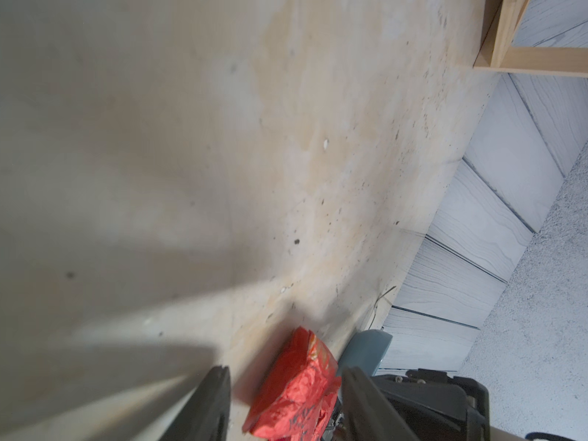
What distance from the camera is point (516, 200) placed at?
2.046 feet

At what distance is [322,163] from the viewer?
10.3cm

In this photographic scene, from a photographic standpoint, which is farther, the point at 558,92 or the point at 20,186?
the point at 558,92

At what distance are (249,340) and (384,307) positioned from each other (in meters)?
0.510

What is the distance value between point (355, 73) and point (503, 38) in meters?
0.229

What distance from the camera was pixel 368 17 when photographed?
0.297 feet

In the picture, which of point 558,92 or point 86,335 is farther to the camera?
point 558,92

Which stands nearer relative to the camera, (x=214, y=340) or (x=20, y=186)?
(x=20, y=186)

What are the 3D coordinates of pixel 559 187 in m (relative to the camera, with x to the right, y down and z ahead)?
(0.593, -0.068, 0.595)

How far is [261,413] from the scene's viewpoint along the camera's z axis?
109mm

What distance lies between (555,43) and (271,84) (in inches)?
31.70

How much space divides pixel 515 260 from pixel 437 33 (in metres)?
0.674

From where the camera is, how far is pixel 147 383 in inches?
2.62

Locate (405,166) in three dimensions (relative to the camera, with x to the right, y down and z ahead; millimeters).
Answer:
(95, -42, 220)

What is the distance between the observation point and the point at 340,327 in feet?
0.841

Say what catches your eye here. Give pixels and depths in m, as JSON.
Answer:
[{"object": "angled red packet", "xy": [295, 393], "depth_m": 0.116}]

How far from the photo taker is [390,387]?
181 mm

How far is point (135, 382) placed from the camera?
2.47 inches
